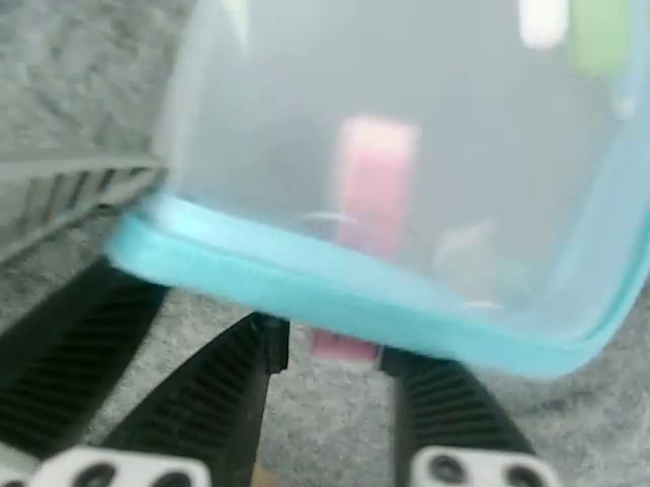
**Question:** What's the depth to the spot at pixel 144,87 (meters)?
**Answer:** About 0.168 meters.

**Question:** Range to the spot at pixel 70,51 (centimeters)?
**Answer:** The spot at pixel 70,51 sits about 16.2 centimeters away.

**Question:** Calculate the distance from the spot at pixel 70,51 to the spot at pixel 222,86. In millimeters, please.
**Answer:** roughly 60 millimeters

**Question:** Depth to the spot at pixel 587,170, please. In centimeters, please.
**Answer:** 18.1 centimeters, roughly.

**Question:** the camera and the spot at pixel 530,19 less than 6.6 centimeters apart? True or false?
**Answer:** False.

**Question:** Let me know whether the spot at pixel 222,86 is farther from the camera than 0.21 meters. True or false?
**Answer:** False.

